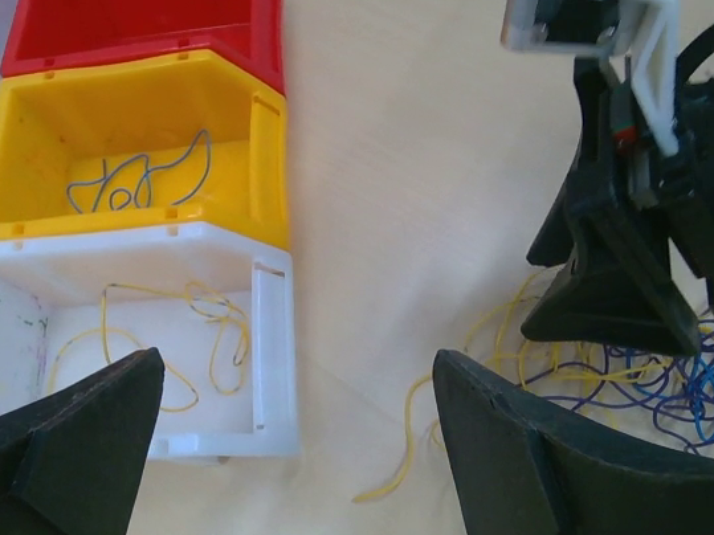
> In the camera view, which way is the yellow bin at 167,139 from the white bin at 25,295: left or right?
1. right
2. left
1. right
> If the white bin at 25,295 were slid to the red bin at 72,23, which way would it move in the image, down or up?
1. up
2. down
1. up
> Should the yellow bin at 167,139 go down or up in the frame in order to reach the white bin at 25,295?
1. down
2. up
1. down
> quick one: does the red bin at 72,23 have to move left or right to line up with the gripper?
1. right
2. left
1. right
